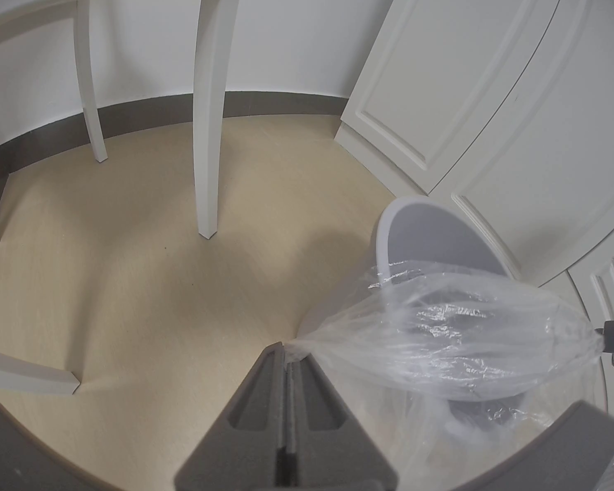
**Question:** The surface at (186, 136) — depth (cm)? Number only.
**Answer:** 50.8

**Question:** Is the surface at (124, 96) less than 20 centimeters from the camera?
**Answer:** No.

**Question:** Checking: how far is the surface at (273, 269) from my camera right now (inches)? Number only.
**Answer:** 15.0

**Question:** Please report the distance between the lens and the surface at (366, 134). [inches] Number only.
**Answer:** 25.5

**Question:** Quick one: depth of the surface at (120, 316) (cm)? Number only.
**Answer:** 23.8

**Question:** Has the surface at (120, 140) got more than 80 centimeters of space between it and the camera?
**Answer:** No.

